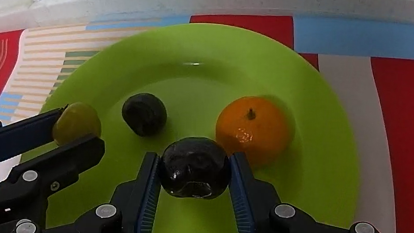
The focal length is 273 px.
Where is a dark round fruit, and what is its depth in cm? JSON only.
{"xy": [194, 174], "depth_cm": 10.6}
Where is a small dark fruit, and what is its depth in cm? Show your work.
Position in the image: (145, 114)
Endpoints: (128, 97), (162, 130)
Size in the image = sqrt((162 - 128)^2 + (130 - 97)^2) = 47 px
Real size: about 3.0 cm
Distance from the camera = focal length * real size / size in the image = 273 * 3.0 / 47 = 17.4 cm
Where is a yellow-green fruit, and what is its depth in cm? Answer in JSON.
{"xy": [75, 121], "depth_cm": 14.1}
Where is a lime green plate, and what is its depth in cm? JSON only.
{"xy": [319, 206], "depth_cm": 12.3}
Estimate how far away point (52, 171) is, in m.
0.108
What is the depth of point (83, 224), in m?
0.068
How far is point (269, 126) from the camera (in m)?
0.135
